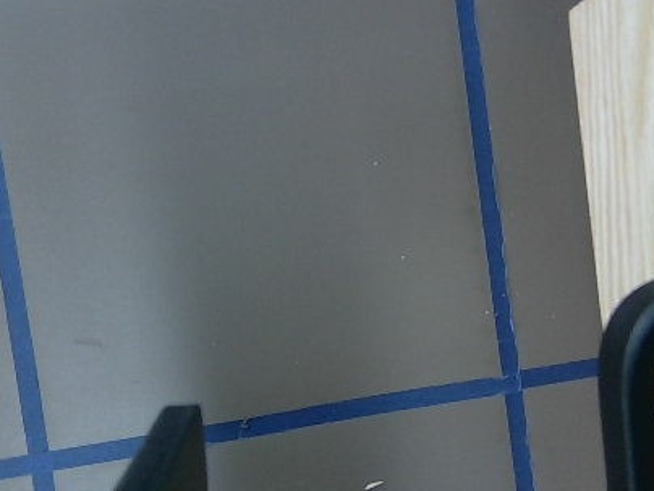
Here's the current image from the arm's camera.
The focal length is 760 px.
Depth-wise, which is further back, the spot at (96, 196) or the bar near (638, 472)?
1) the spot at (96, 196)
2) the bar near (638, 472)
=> 1)
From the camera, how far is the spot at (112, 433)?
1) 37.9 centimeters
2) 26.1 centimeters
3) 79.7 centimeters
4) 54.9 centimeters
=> 1)
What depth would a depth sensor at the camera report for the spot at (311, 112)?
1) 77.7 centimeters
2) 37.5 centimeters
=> 2)
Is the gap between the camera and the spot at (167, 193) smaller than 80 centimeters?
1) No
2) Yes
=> 2)
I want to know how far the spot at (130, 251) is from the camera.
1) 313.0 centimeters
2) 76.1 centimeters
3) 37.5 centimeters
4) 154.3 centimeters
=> 3)
